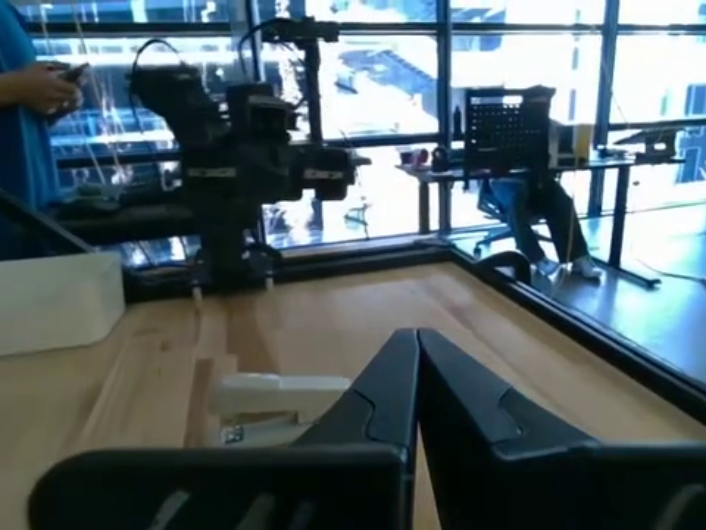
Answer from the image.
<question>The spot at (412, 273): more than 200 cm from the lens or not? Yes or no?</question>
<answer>no</answer>
